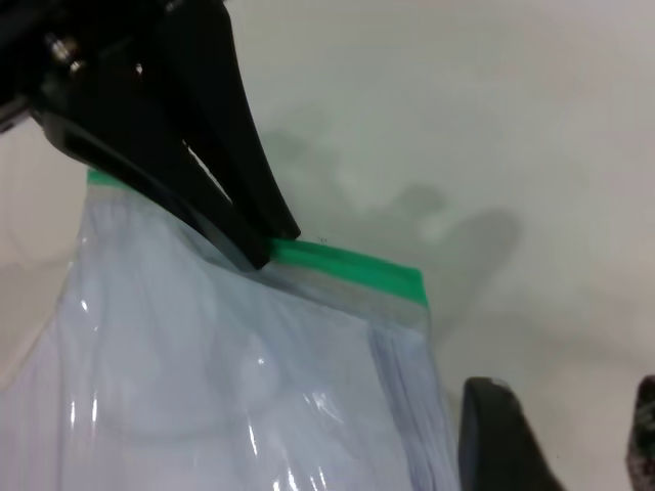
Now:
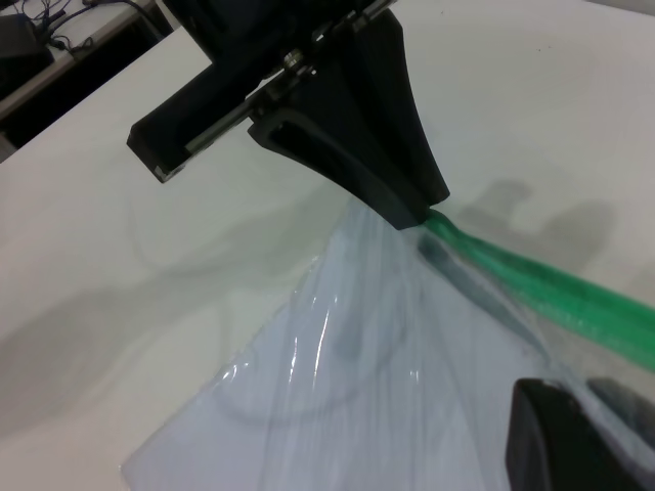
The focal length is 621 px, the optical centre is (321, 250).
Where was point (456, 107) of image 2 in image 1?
[393, 36]
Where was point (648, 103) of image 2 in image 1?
[590, 23]
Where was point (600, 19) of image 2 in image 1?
out of view
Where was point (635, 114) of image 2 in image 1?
[577, 34]
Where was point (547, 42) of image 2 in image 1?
out of view
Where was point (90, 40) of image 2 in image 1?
out of view
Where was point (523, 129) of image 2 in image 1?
[463, 56]
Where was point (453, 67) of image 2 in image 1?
out of view
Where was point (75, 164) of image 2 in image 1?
out of view
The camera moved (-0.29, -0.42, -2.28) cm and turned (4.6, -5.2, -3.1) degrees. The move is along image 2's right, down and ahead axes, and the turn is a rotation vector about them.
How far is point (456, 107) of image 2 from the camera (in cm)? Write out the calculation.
In image 1: (393, 36)
Lens distortion: small
Corrected for the turn = (393, 36) rotated by (-4.6, 5.2, 3.1) degrees = (459, 93)
Shift in y = 93 − 107 = -14 px
Pixels from centre = 93 − 250 = -157 px
Depth = (focal length × move down − pixels from centre × move ahead) / shift = (621 × (-0.42) − (-157) × (-2.28)) / (-14) = (-260.82 − 357.96) / (-14) = -618.78 / (-14) = 44.2 cm
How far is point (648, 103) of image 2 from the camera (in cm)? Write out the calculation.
In image 1: (590, 23)
Lens distortion: small
Corrected for the turn = (590, 23) rotated by (-4.6, 5.2, 3.1) degrees = (663, 86)
Shift in y = 86 − 103 = -17 px
Pixels from centre = 86 − 250 = -164 px
Depth = (focal length × move down − pixels from centre × move ahead) / shift = (621 × (-0.42) − (-164) × (-2.28)) / (-17) = (-260.82 − 373.92) / (-17) = -634.74 / (-17) = 37.3 cm
